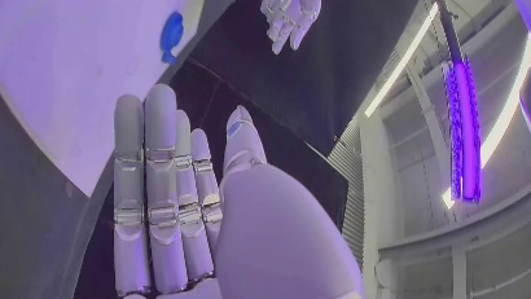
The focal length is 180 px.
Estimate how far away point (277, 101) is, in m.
1.13
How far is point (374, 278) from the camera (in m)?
1.42
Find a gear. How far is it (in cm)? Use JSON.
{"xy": [172, 33], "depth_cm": 24.1}
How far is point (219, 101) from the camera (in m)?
1.04
